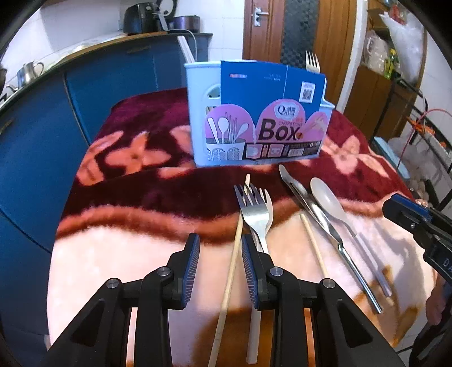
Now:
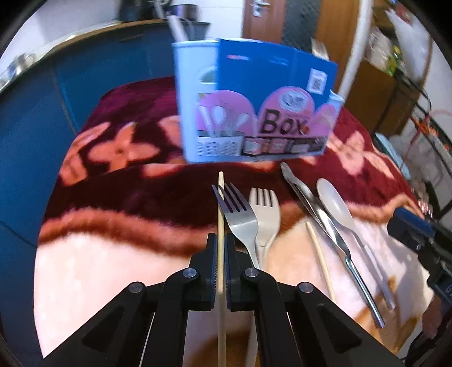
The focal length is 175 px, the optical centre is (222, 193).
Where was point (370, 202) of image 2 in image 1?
[362, 198]
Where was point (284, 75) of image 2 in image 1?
[277, 89]
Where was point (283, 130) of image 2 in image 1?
[279, 136]
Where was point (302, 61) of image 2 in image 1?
[294, 76]
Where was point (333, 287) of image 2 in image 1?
[327, 271]
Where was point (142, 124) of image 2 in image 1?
[154, 133]
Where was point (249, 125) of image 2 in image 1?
[250, 133]
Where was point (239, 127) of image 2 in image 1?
[241, 135]
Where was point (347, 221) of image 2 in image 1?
[339, 214]
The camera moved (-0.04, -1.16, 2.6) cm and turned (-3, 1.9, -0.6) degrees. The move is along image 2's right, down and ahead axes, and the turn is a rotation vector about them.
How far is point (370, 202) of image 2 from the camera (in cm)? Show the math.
Match in image 1: (362, 198)
Lens distortion: too large to triangulate
Estimated depth: about 15.7 cm
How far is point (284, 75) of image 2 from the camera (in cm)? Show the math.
Match in image 1: (277, 89)
Lens distortion: too large to triangulate
Estimated depth: about 11.4 cm
